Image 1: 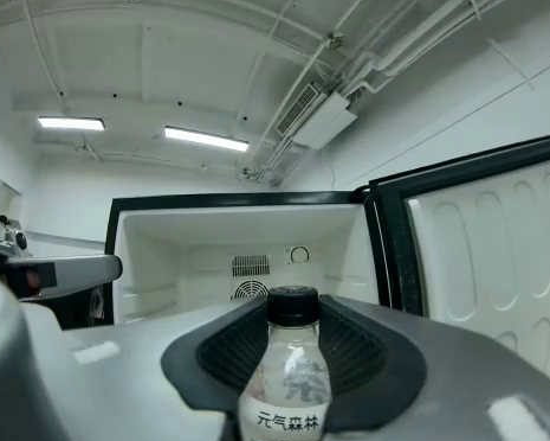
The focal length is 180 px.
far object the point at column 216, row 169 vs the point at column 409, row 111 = The point at column 216, row 169.
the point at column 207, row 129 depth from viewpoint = 2.94 m.
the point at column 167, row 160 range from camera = 3.20 m.
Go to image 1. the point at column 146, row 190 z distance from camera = 3.22 m.
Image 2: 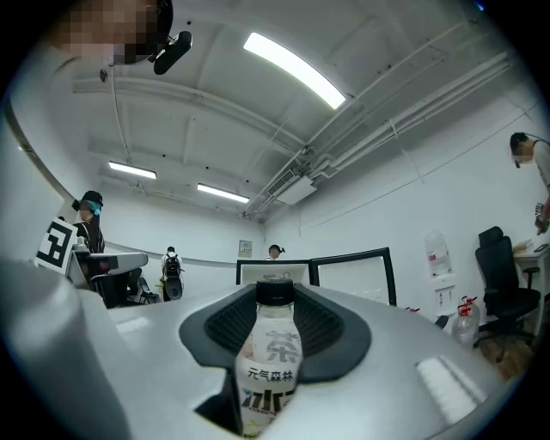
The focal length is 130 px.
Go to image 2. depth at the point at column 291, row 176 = 2.57 m.
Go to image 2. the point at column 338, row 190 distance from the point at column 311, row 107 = 1.75 m.
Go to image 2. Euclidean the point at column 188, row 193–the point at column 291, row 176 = 3.00 m.
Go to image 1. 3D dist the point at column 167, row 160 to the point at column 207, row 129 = 1.05 m.
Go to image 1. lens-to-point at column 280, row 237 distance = 0.40 m.
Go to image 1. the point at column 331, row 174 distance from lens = 2.88 m.
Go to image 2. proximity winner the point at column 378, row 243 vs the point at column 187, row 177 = The point at column 378, row 243.
